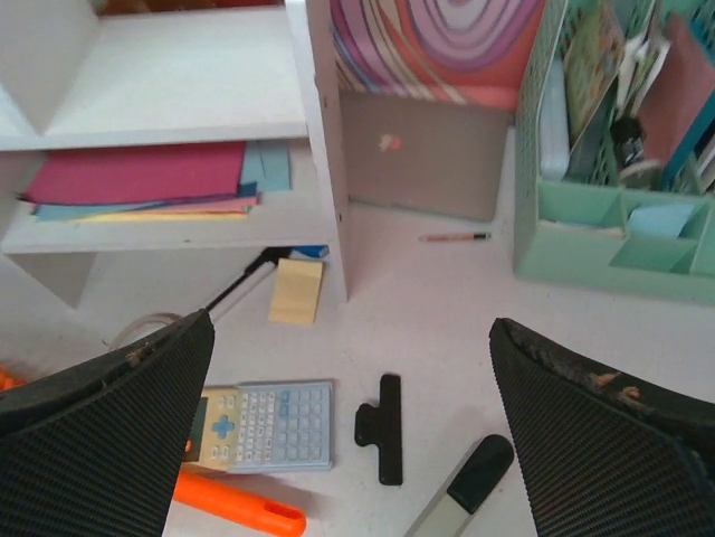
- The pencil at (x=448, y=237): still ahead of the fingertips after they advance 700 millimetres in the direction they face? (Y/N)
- N.
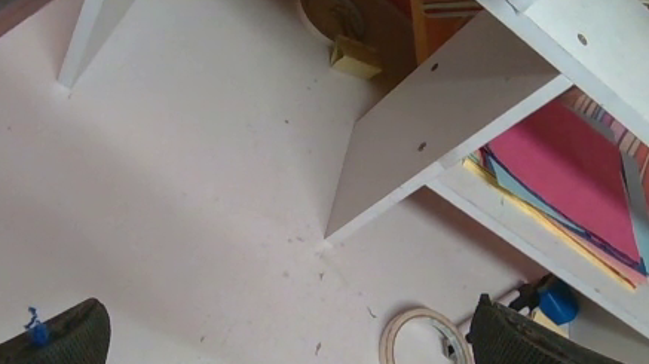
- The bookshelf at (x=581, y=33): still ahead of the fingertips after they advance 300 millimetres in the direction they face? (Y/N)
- N.
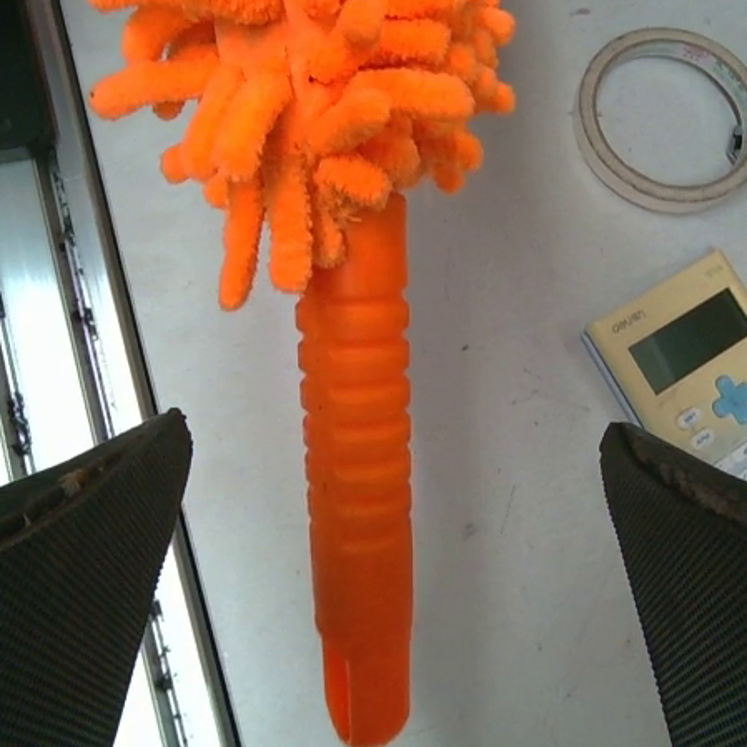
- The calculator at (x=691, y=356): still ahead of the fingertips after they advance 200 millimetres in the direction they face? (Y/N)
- N.
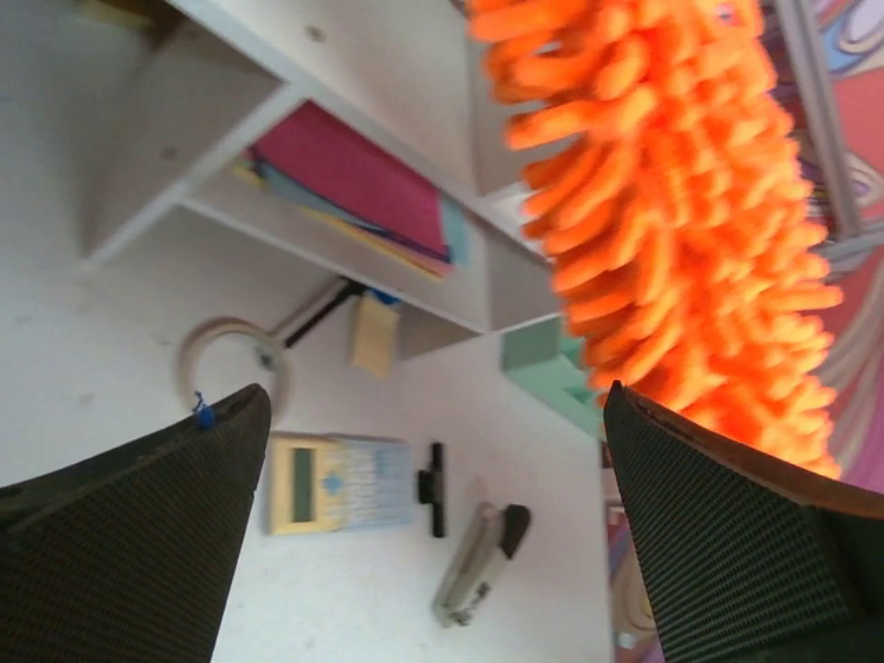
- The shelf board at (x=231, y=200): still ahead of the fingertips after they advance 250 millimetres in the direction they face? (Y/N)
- N.
